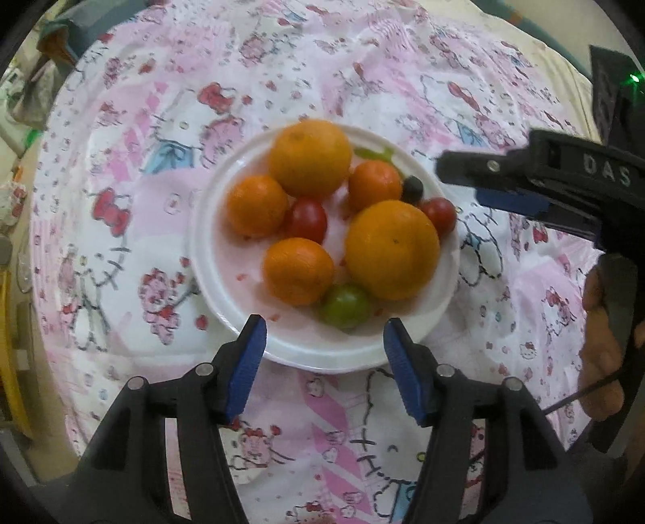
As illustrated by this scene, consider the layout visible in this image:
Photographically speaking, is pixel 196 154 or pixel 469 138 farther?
pixel 469 138

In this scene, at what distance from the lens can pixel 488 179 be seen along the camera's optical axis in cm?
9.9

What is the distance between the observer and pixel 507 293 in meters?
0.18

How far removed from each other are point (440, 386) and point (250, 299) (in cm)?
12.6

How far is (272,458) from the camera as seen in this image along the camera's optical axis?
128 mm

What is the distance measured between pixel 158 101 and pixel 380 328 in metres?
0.33

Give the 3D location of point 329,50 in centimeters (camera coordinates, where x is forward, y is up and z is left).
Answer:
(24.9, 28.2, -0.7)

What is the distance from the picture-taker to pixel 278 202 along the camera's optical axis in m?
0.16

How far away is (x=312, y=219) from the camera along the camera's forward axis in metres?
0.17

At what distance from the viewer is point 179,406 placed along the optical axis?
0.180ft

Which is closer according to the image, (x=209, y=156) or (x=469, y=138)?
(x=209, y=156)

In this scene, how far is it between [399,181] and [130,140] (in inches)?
10.14

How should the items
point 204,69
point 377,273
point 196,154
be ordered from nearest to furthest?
1. point 377,273
2. point 196,154
3. point 204,69

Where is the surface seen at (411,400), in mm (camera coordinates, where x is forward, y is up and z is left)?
(70, -47, -29)

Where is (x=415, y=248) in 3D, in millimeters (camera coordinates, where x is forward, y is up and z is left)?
(138, 6, -53)

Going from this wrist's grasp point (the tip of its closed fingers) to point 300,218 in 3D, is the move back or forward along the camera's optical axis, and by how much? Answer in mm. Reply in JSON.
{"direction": "forward", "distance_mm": 33}

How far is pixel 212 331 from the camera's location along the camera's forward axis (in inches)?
5.91

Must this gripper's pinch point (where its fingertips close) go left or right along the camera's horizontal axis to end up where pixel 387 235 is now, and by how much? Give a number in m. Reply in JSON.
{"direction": "right", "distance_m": 0.037}

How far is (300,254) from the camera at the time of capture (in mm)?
141

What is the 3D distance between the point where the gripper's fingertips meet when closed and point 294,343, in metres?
0.03

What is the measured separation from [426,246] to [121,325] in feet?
0.69

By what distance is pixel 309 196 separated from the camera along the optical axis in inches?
6.64

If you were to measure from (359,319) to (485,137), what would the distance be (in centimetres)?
27.2

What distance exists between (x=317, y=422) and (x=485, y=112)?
0.41 metres

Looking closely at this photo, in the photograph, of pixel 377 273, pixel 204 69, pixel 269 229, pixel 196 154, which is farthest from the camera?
pixel 204 69

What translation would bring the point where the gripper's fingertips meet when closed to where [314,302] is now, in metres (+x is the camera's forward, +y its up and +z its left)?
(0.024, 0.008, 0.006)
